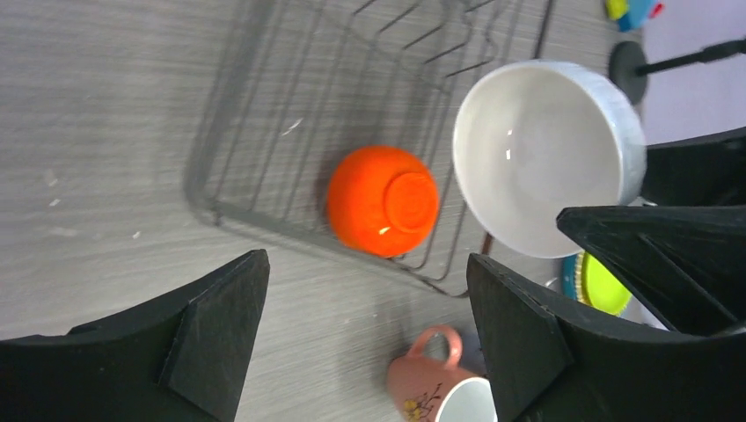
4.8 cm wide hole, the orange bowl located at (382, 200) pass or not No.
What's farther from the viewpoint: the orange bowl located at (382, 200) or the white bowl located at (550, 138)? orange bowl
